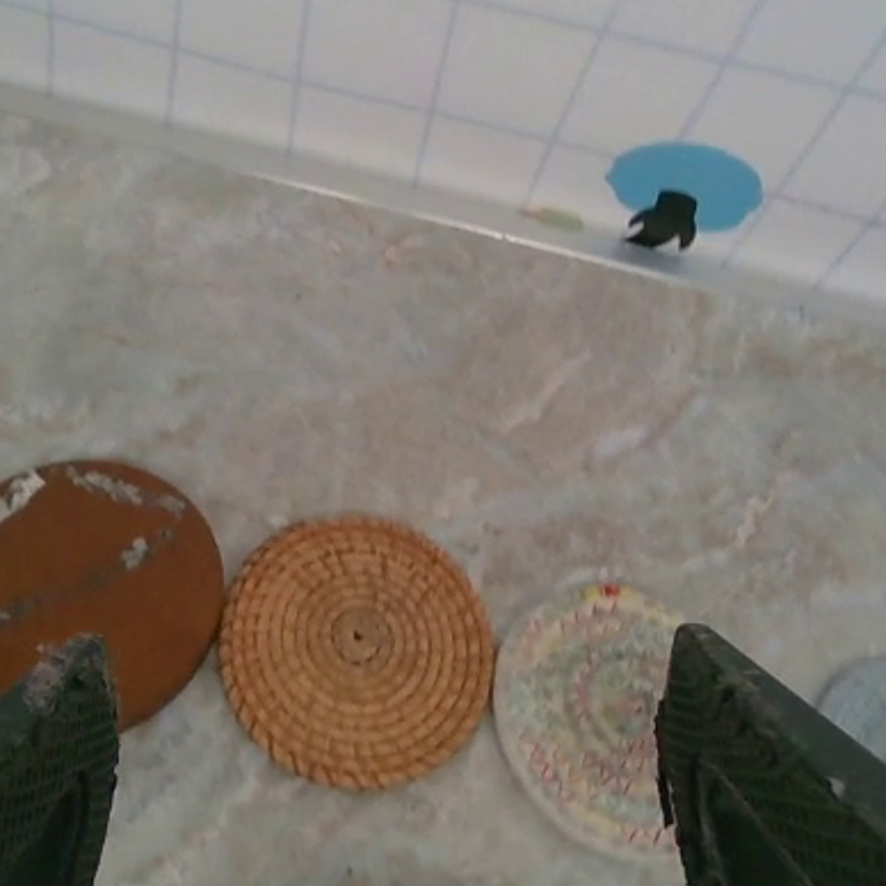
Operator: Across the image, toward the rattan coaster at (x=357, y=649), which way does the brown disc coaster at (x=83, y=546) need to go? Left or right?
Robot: right
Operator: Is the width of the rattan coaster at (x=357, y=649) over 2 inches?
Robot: Yep.
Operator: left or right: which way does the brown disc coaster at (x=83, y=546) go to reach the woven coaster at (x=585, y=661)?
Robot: right
